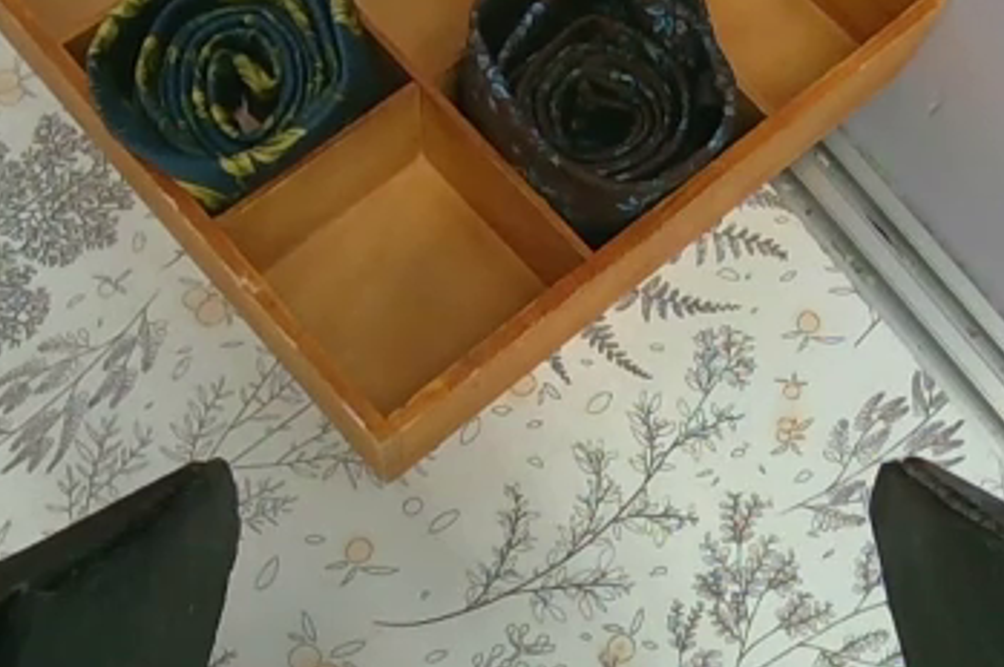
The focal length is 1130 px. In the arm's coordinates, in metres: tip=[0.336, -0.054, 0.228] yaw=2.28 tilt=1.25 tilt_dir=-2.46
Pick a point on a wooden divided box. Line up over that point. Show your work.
Wooden divided box: at (386, 248)
Spot straight below the gripper: (499, 665)
Error right in the image: about -0.043 m
Error up in the image: about 0.140 m
Image right, in the arm's axes = (cos(yaw), sin(yaw)) = (cos(2.28), sin(2.28)) = (-0.651, 0.759)
Image up, in the arm's axes = (-sin(yaw), cos(yaw)) = (-0.759, -0.651)
Move = error right * image right + error up * image up = -0.043 * (-0.651, 0.759) + 0.140 * (-0.759, -0.651) = (-0.078, -0.124) m
Target = tip + move = (0.336, -0.054) + (-0.078, -0.124) = (0.258, -0.178) m
Distance to move = sqrt((-0.078)^2 + (-0.124)^2) = 0.146 m
Lined up before moving (within 0.02 m)? 0.146 >= 0.02, so no
